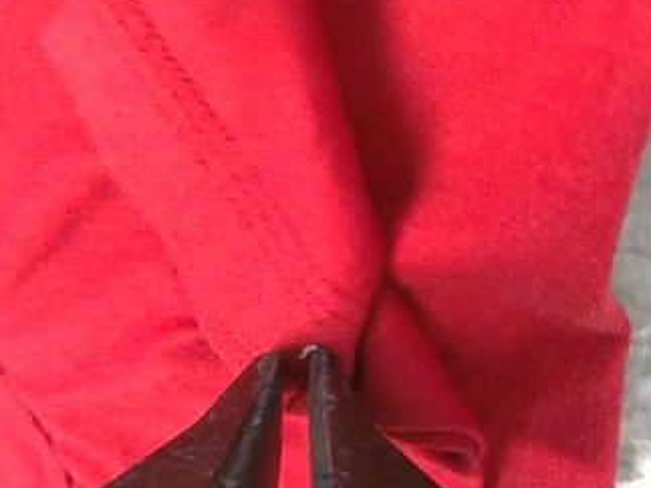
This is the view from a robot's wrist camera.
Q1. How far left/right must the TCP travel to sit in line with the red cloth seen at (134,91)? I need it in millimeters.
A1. left 30

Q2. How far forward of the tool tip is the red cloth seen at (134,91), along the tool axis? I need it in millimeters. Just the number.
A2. 37

